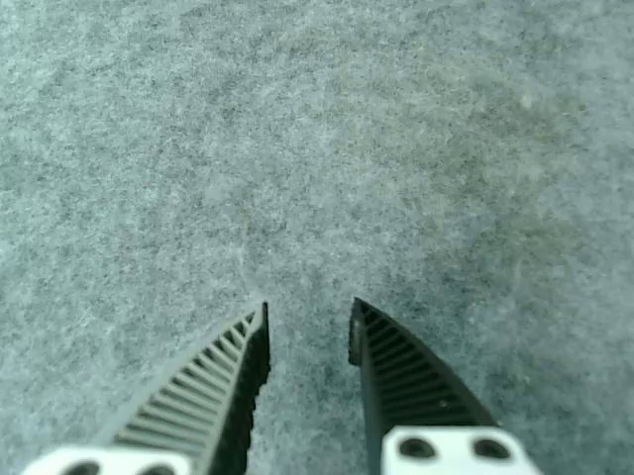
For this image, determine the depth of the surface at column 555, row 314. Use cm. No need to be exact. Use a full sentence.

Along the camera's viewing axis, the surface at column 555, row 314 is 15 cm out.

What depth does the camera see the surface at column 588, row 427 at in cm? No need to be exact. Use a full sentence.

Along the camera's viewing axis, the surface at column 588, row 427 is 14 cm out.

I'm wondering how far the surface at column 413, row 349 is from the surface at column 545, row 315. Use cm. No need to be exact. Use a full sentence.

As the crow flies, the surface at column 545, row 315 to the surface at column 413, row 349 is 8 cm.

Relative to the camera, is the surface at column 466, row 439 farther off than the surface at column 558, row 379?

no

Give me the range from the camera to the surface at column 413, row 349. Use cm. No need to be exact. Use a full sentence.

The photo places the surface at column 413, row 349 at a depth of 9 cm.

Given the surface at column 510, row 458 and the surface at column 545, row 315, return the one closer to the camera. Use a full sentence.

The nearer to the camera, of the surface at column 510, row 458 and the surface at column 545, row 315, is the surface at column 510, row 458.

